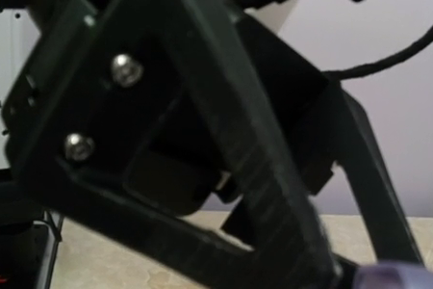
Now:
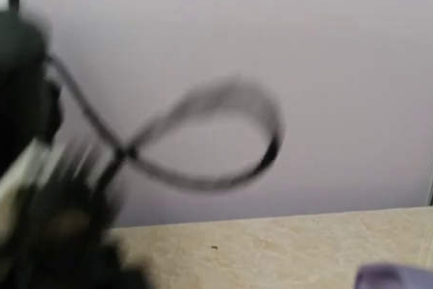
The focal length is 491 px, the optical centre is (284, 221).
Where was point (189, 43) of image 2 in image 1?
hidden
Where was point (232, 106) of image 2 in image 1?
hidden
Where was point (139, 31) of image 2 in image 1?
hidden
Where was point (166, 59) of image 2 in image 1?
hidden
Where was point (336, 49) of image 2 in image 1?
[363, 49]
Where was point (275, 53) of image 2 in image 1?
[301, 47]
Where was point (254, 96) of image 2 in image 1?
hidden
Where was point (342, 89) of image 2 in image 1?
[364, 90]
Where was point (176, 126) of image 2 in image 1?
hidden
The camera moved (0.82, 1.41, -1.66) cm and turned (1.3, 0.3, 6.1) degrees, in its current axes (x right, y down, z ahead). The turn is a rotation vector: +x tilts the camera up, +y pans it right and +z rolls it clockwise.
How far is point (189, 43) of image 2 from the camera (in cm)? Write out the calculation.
Same point in image 1: hidden, so can't triangulate
Depth by eye ≈ 71.5 cm
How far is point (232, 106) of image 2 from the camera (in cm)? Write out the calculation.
Same point in image 1: hidden, so can't triangulate
Depth by eye ≈ 78.4 cm
